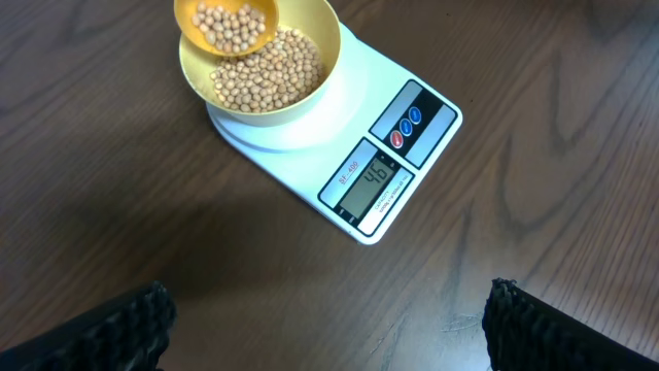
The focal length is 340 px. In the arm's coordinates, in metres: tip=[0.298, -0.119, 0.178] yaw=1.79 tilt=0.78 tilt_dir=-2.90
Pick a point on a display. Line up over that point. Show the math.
Display: at (371, 183)
Where the gripper would land: (334, 299)
Gap right in the picture ≈ 0.031 m
Gap up in the picture ≈ 0.092 m
Picture right, in the arm's axes = (cos(yaw), sin(yaw)) = (cos(1.79), sin(1.79)) = (-0.217, 0.976)
Picture up, in the arm's axes = (-sin(yaw), cos(yaw)) = (-0.976, -0.217)
Move = gap right × picture right + gap up × picture up = 0.031 × (-0.217, 0.976) + 0.092 × (-0.976, -0.217) = (-0.097, 0.010) m
New position = tip + move = (0.298, -0.119) + (-0.097, 0.010) = (0.201, -0.109) m
Length of the move = √((-0.097)² + 0.010²) = 0.098 m
Lined up before the move (within 0.02 m)? 0.098 ≥ 0.02, so no
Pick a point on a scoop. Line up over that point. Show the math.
Scoop: at (228, 26)
Where the gripper would land: (334, 299)
Gap right in the picture ≈ -0.082 m
Gap up in the picture ≈ 0.200 m
Picture right, in the arm's axes = (cos(yaw), sin(yaw)) = (cos(1.79), sin(1.79)) = (-0.217, 0.976)
Picture up, in the arm's axes = (-sin(yaw), cos(yaw)) = (-0.976, -0.217)
Move = gap right × picture right + gap up × picture up = -0.082 × (-0.217, 0.976) + 0.200 × (-0.976, -0.217) = (-0.177, -0.123) m
New position = tip + move = (0.298, -0.119) + (-0.177, -0.123) = (0.121, -0.242) m
Length of the move = √((-0.177)² + (-0.123)²) = 0.216 m
Lined up before the move (within 0.02 m)? 0.216 ≥ 0.02, so no
